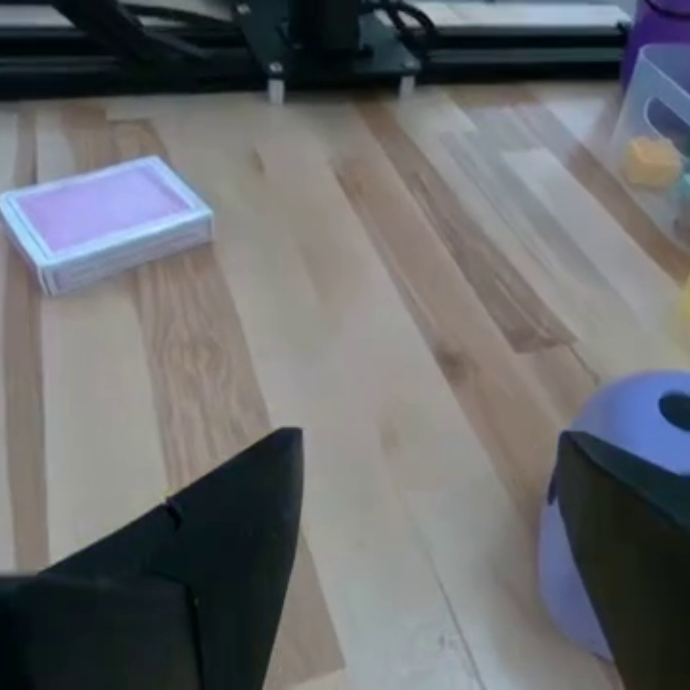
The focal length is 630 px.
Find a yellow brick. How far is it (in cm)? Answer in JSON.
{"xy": [652, 156], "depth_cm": 41.2}
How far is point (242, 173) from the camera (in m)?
0.397
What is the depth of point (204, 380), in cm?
28.3
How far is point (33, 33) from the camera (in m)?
0.436
